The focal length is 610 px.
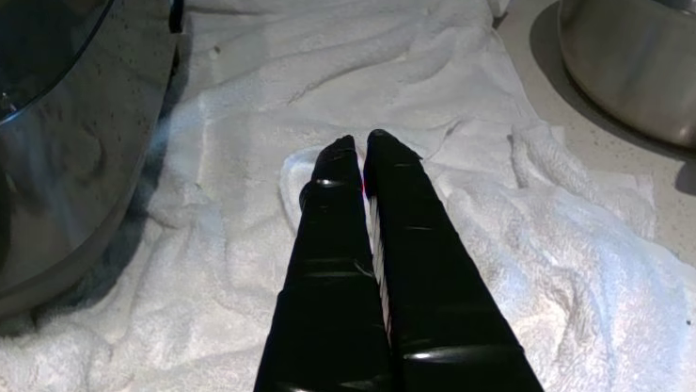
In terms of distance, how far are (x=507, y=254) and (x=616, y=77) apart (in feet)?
0.618

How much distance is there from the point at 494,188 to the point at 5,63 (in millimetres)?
275

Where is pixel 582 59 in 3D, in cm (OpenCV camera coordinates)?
(17.7, -10.3, 46.4)

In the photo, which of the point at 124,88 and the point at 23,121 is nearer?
the point at 23,121

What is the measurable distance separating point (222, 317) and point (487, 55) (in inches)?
12.51

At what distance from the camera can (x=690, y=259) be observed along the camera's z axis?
38.7 cm

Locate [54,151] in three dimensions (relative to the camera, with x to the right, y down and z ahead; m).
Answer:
(-0.127, -0.019, 0.256)

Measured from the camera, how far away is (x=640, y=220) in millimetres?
398

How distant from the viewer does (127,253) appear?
1.202 ft

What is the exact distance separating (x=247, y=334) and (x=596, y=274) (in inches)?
7.38

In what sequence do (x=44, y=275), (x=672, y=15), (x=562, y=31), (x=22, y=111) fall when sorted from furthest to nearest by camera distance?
(x=562, y=31) > (x=672, y=15) > (x=44, y=275) > (x=22, y=111)

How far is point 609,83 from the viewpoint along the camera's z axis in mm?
448

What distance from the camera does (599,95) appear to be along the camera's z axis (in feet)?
1.516

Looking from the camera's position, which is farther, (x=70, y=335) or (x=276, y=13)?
(x=276, y=13)

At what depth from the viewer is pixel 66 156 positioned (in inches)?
10.41

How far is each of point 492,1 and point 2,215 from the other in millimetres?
456

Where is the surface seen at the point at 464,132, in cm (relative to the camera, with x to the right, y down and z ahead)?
(8.4, -4.6, 44.5)

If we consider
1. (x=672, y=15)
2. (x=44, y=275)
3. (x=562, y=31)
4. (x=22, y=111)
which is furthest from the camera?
(x=562, y=31)

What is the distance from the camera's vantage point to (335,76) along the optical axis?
48.7cm

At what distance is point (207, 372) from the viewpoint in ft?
1.019

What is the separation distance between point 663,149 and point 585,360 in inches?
8.98

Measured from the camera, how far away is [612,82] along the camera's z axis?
0.446 metres

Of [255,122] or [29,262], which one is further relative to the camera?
[255,122]
